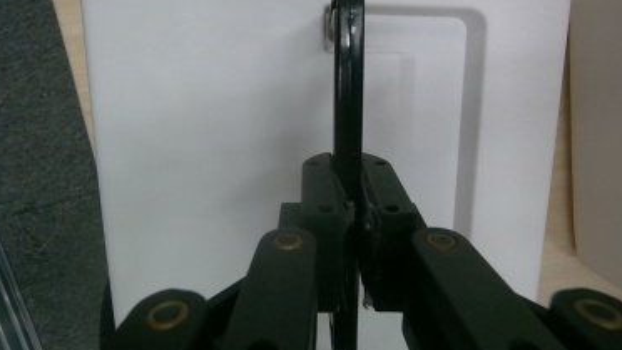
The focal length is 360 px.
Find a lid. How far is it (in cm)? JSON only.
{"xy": [206, 128], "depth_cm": 16.9}
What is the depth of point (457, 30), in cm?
16.7
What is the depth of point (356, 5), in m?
0.085
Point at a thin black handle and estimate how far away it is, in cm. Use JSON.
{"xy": [348, 86], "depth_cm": 8.9}
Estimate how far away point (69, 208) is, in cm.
84.9
